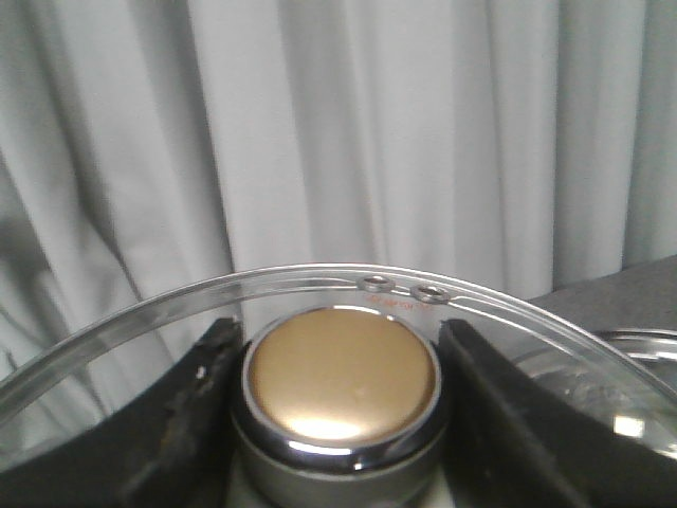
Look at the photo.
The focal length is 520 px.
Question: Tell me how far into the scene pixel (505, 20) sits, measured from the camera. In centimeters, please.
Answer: It's 55.1 centimeters away.

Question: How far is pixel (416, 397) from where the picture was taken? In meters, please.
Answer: About 0.090 meters from the camera.

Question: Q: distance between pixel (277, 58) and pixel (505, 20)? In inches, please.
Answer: 9.9 inches

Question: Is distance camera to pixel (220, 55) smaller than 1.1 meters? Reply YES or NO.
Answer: YES

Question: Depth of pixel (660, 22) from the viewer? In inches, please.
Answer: Maybe 24.5 inches.

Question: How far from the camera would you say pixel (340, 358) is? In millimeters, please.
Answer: Around 98 millimeters.

